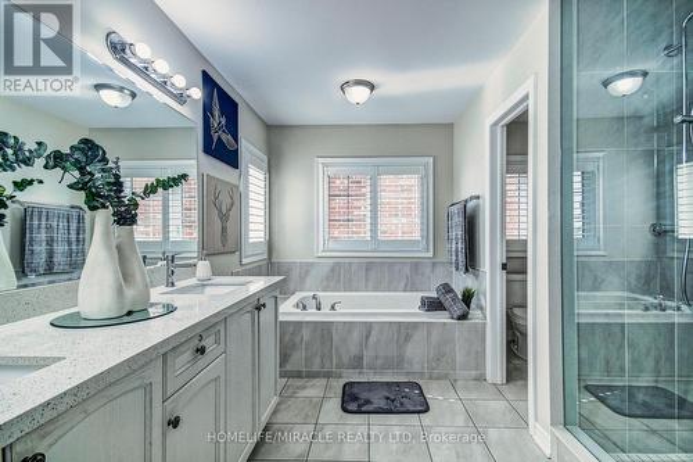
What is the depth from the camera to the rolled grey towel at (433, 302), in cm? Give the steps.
Opposite edges: (418, 307), (445, 308)
Real size across the view ≈ 25.1 cm
Size in the image = √((445 − 418)² + (308 − 307)²) = 27 px
Focal length ≈ 370 px
Distance = focal length × real size ÷ size in the image = 370 × 25.1 ÷ 27 = 344.0 cm
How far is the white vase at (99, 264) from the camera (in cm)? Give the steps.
Opposite edges: (96, 211), (116, 317)
Real size across the view ≈ 36.8 cm
Size in the image = √((116 − 96)² + (317 − 211)²) = 108 px
Distance = focal length × real size ÷ size in the image = 370 × 36.8 ÷ 108 = 126.1 cm
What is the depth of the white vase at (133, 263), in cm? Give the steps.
Opposite edges: (124, 226), (141, 310)
Real size across the view ≈ 32.0 cm
Size in the image = √((141 − 124)² + (310 − 226)²) = 86 px
Distance = focal length × real size ÷ size in the image = 370 × 32.0 ÷ 86 = 137.7 cm
